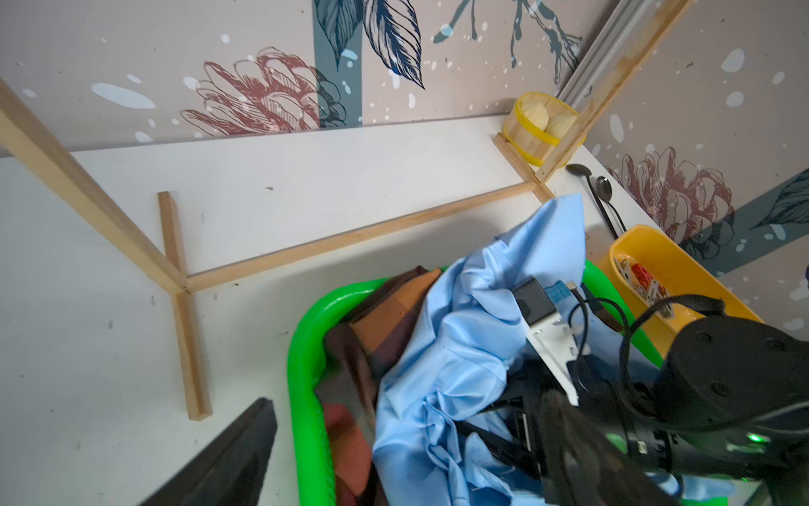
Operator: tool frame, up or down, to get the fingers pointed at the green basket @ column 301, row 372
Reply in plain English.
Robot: Move down.
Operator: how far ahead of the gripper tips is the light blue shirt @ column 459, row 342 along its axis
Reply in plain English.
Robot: Around 11 cm forward.
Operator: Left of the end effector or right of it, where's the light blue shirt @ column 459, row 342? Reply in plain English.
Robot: Right, judging by the image.
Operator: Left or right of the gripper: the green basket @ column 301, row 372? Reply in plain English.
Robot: The answer is left.
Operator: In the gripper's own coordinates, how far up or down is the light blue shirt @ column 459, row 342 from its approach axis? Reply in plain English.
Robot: It's 8 cm down.
